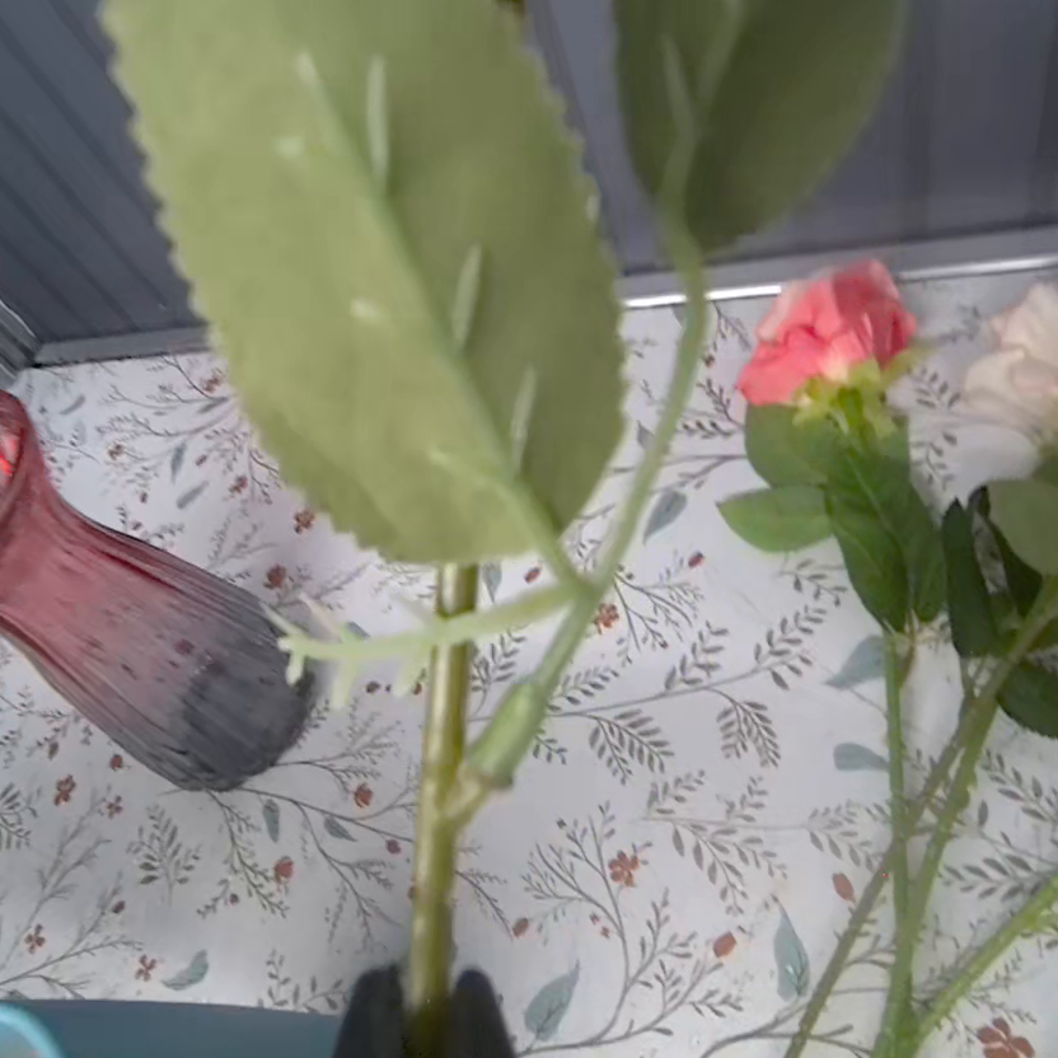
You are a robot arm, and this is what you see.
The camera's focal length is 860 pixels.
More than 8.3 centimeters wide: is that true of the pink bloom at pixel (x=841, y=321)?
no
